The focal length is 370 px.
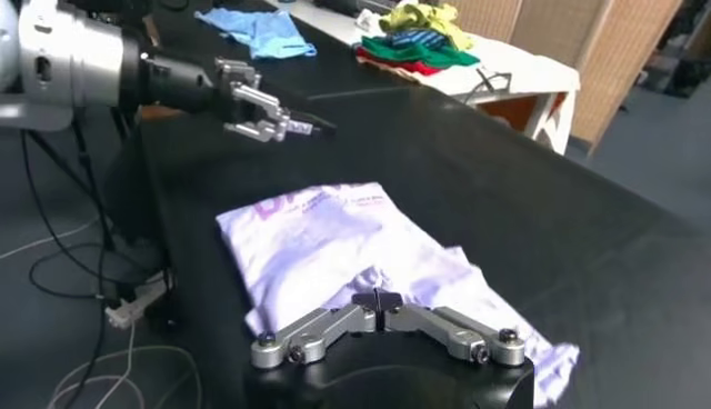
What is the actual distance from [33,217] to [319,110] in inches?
58.61

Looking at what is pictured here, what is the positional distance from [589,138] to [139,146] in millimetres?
2643

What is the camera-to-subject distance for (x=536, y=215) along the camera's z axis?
0.456 meters

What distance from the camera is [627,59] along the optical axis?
2.071 meters

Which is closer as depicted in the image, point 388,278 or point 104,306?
point 388,278

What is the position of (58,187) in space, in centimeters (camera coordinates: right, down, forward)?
(-134.5, -10.7, 162.4)

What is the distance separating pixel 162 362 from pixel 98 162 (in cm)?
118.3

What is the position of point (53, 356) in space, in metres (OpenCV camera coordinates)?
(-0.858, 0.410, 1.022)

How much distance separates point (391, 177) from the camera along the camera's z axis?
0.502 meters

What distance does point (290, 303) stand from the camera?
274 millimetres

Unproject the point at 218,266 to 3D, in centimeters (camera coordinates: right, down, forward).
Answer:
(-13.2, 5.2, 34.5)

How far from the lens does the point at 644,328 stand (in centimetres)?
32.9

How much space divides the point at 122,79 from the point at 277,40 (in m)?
0.748

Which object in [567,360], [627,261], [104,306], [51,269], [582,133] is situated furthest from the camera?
[582,133]

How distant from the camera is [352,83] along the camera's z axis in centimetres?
79.5

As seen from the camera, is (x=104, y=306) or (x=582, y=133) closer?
(x=104, y=306)

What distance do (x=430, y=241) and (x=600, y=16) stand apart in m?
2.041

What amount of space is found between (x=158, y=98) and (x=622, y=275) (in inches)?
18.93

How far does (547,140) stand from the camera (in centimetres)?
119.8

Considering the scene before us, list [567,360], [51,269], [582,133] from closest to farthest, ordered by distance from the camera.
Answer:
[567,360], [51,269], [582,133]

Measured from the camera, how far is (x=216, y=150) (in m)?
0.519

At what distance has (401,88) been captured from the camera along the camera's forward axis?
2.622 ft
